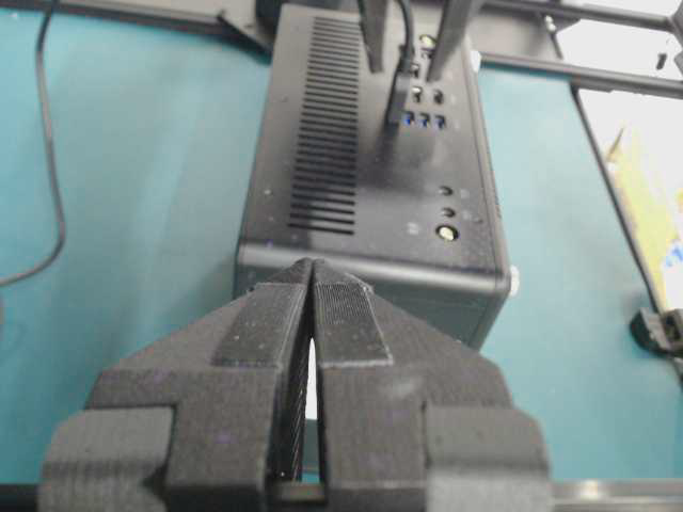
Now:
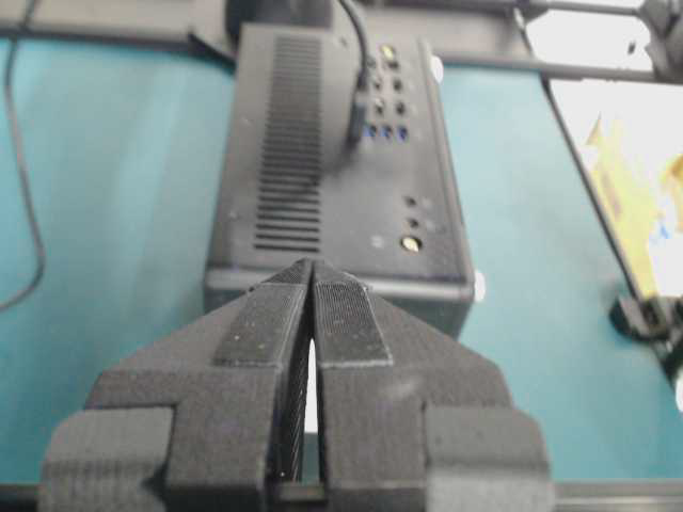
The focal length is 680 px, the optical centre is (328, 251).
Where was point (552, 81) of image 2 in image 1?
[580, 90]
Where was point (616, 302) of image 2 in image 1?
[637, 313]
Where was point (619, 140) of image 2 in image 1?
[646, 152]
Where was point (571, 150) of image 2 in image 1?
[597, 160]
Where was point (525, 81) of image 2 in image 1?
[555, 87]
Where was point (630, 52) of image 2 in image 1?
[659, 67]
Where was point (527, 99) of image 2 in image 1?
[555, 106]
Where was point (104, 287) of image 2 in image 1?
[121, 264]
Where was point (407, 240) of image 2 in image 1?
[443, 229]
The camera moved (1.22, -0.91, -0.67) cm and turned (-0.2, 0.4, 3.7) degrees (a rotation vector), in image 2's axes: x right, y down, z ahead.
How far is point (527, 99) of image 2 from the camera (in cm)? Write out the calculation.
Match in image 1: (555, 106)
Lens distortion: small
Corrected for the turn = (555, 106) rotated by (0.2, -0.4, -3.7) degrees = (540, 90)
Shift in x = 540 − 527 = 13 px
Pixels from centre = 540 − 328 = 212 px
Depth = (focal length × move right − pixels from centre × move ahead) / shift = (680 × 1.22 − 212 × (-0.67)) / 13 = (829.6 − (-142.04)) / 13 = 971.64 / 13 = 74.7 cm
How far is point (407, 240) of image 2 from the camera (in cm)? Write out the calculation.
Match in image 1: (443, 229)
Lens distortion: small
Corrected for the turn = (443, 229) rotated by (0.2, -0.4, -3.7) degrees = (436, 219)
Shift in x = 436 − 407 = 29 px
Pixels from centre = 436 − 328 = 108 px
Depth = (focal length × move right − pixels from centre × move ahead) / shift = (680 × 1.22 − 108 × (-0.67)) / 29 = (829.6 − (-72.36)) / 29 = 901.96 / 29 = 31.1 cm
